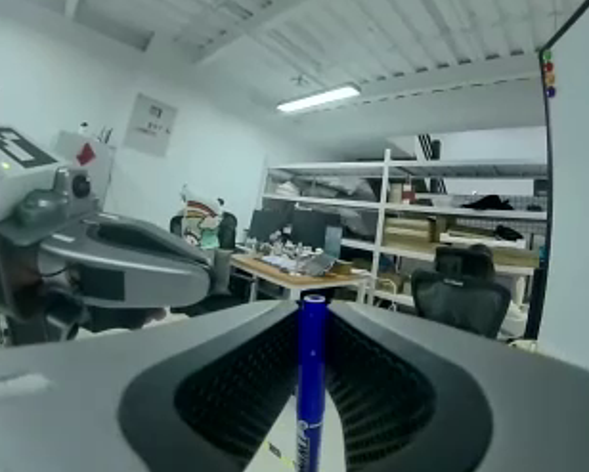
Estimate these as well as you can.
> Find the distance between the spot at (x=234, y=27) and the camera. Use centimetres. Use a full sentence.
In this image, the depth of the spot at (x=234, y=27) is roughly 221.3 centimetres.
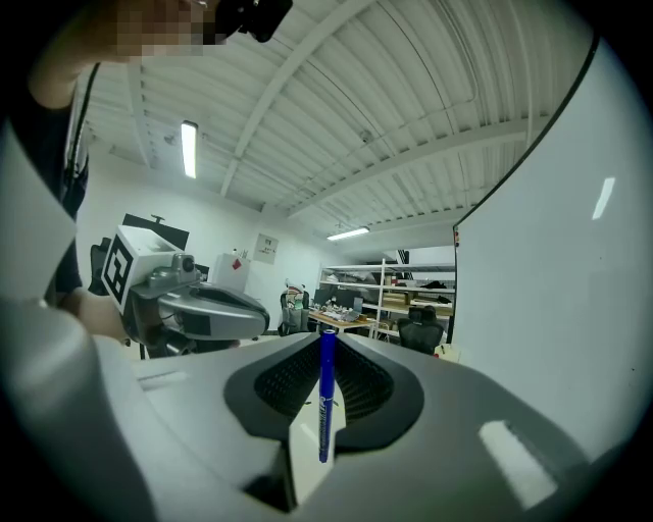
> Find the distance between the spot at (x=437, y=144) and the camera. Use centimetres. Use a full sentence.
In this image, the depth of the spot at (x=437, y=144) is roughly 119.8 centimetres.
